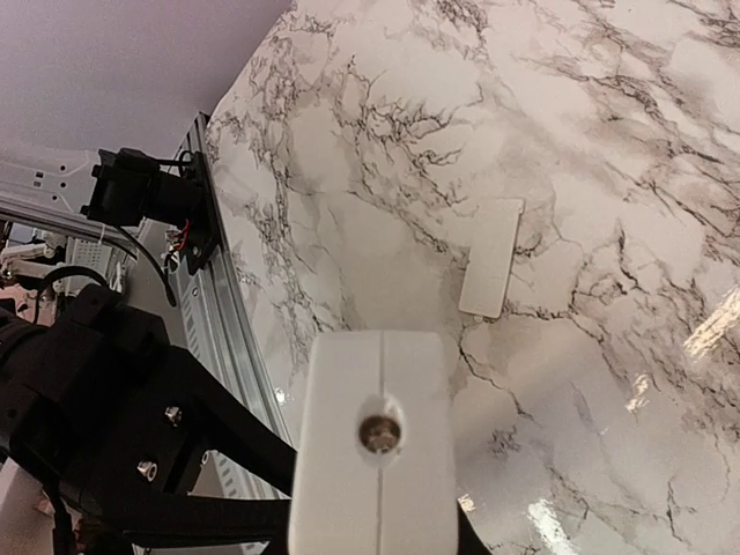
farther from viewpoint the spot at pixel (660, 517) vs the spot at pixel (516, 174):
spot at pixel (516, 174)
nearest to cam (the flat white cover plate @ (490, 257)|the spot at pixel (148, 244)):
flat white cover plate @ (490, 257)
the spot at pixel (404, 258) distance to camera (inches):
9.3
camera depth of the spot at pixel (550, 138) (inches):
7.2
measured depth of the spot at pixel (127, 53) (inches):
18.5
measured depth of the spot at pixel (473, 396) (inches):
7.4
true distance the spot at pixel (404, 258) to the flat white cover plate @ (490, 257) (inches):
2.3
